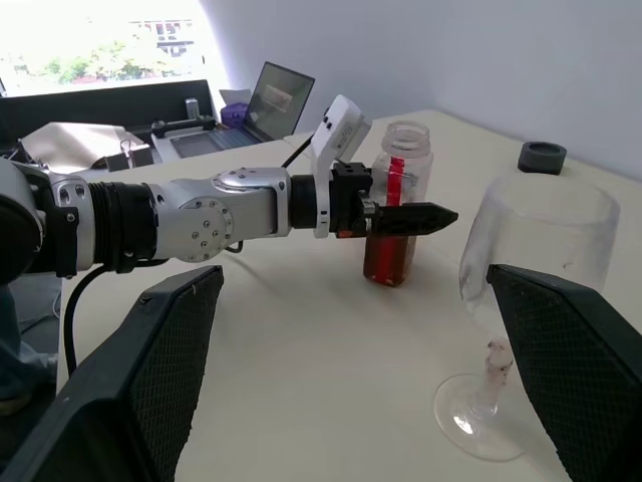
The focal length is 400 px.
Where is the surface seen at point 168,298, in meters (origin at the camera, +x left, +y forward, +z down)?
(0.028, 0.074, 0.011)

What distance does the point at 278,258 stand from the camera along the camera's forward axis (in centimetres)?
41.4

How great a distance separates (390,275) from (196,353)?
298 millimetres

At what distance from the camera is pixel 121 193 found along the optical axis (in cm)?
26.8

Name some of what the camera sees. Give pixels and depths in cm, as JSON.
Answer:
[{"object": "reddish drink", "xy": [388, 259], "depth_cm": 35.5}]

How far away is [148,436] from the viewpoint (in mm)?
62

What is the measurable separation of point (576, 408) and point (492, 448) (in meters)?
0.21

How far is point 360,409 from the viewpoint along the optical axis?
0.27m

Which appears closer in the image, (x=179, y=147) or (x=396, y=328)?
(x=396, y=328)

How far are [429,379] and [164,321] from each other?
0.864 ft

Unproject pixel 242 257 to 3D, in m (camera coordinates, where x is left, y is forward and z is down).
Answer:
(0.078, 0.416, 0.016)

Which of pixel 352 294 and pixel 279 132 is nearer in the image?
pixel 352 294

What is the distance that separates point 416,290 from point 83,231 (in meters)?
0.28

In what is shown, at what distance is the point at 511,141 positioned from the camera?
26.97 inches

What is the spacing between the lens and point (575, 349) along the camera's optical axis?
7.0 cm

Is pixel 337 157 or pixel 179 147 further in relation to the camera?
pixel 179 147

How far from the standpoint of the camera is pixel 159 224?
275mm

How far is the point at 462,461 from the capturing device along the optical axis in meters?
0.24
